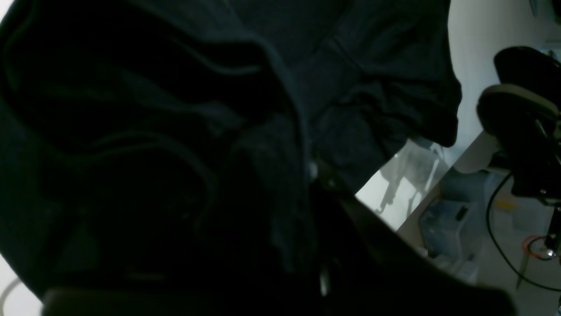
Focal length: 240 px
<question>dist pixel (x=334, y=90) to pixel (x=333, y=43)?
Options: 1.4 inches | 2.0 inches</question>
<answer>1.4 inches</answer>
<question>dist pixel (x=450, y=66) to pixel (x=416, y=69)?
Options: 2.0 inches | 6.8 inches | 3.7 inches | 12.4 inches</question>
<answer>3.7 inches</answer>
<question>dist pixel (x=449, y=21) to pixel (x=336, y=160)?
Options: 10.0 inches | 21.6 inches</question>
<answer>10.0 inches</answer>
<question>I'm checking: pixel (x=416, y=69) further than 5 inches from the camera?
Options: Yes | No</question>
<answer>Yes</answer>
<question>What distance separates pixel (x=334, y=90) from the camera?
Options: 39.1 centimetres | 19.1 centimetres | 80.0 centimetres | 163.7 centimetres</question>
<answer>19.1 centimetres</answer>
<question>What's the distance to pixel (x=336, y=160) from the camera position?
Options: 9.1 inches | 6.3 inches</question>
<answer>9.1 inches</answer>
